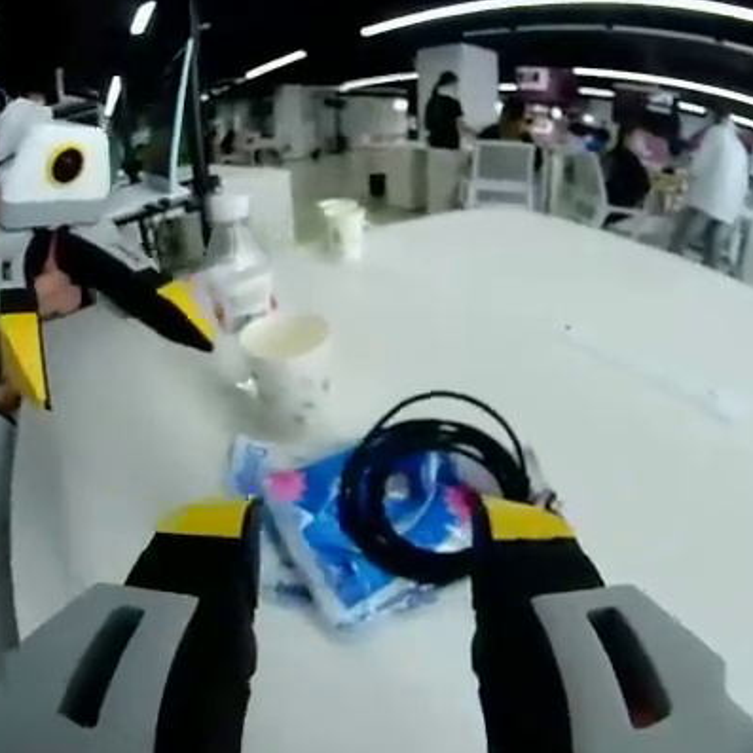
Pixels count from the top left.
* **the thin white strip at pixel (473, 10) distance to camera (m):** 3.230
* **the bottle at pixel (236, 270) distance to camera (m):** 0.310
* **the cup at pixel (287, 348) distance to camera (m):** 0.283
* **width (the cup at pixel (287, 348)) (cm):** 5.6
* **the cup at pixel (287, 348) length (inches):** 3.8
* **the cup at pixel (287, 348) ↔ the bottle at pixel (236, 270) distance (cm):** 8.2
